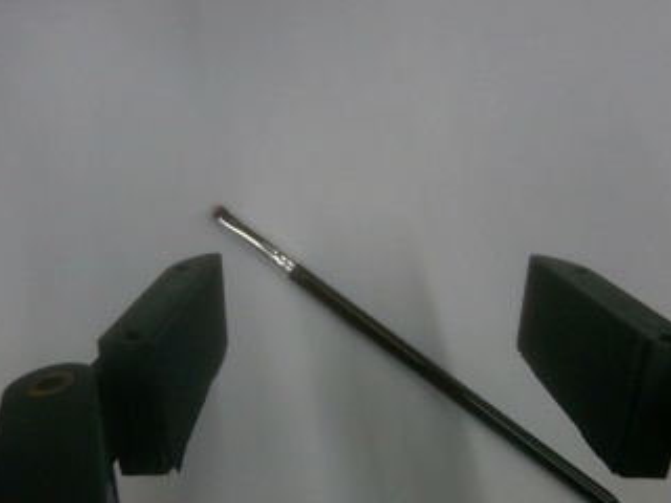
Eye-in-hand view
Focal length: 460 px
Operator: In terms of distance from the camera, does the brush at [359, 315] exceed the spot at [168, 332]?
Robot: yes
